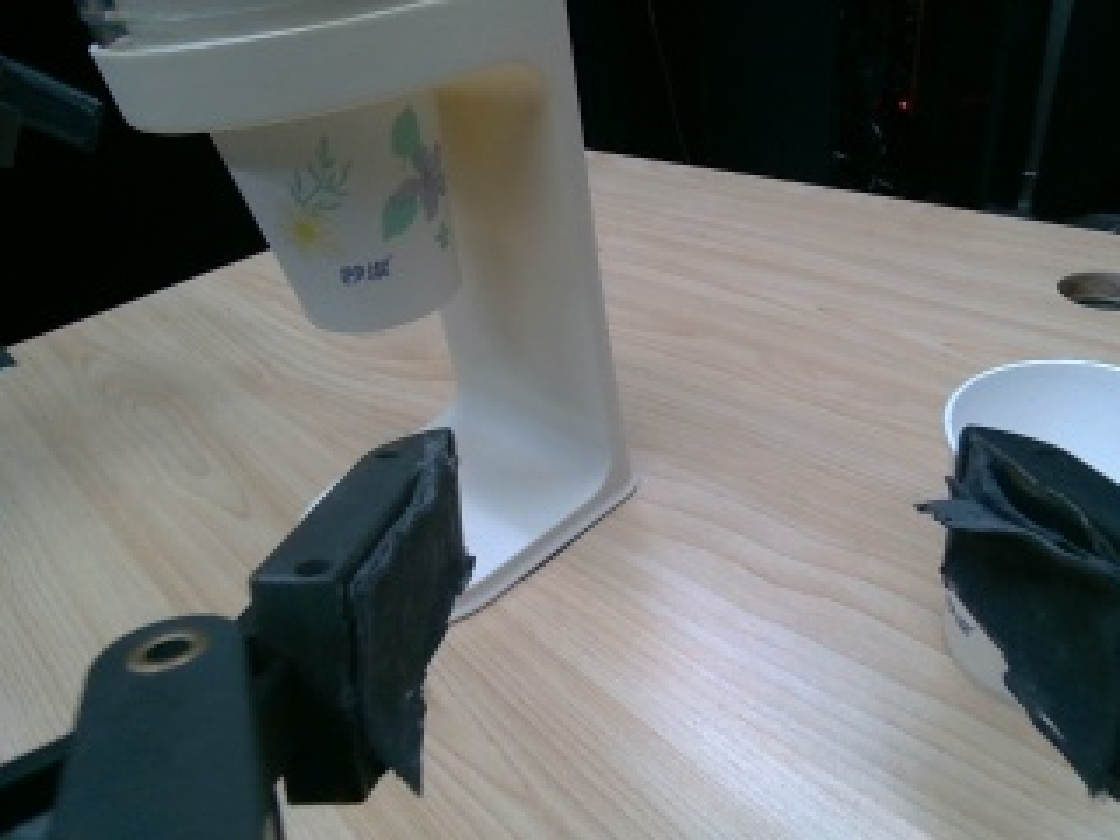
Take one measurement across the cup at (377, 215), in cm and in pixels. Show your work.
Physical size ≈ 5.2 cm
Endpoints: (268, 236), (447, 203)
Size in pixels = sqrt((447 - 268)^2 + (236 - 203)^2) = 182 px
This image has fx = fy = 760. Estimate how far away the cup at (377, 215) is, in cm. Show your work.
Depth = focal length * physical size / size in pixels = 760 * 5.2 / 182 = 21.7 cm
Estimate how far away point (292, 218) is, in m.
0.21
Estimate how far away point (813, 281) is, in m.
0.46
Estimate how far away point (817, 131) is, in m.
1.76
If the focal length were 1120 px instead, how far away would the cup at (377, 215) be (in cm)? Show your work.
Depth = focal length * physical size / size in pixels = 1120 * 5.2 / 182 = 32.0 cm
